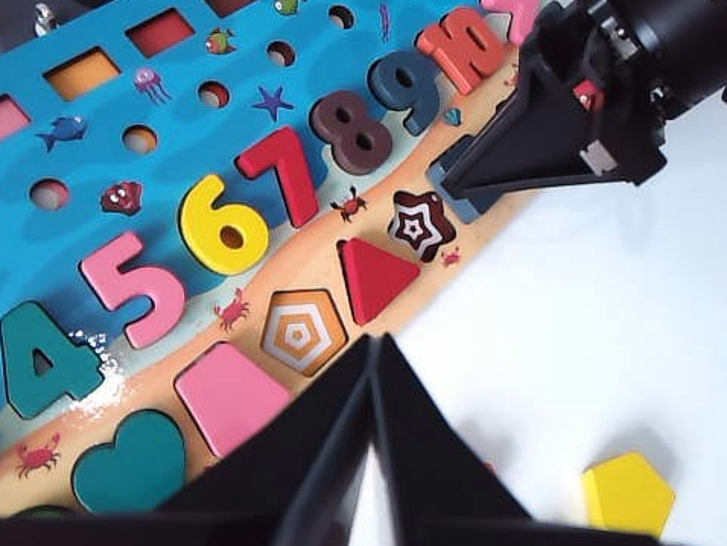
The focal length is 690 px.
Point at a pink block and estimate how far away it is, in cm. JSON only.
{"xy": [230, 393], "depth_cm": 27.2}
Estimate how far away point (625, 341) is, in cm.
34.2
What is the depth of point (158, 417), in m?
0.259
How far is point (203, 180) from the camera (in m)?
0.294
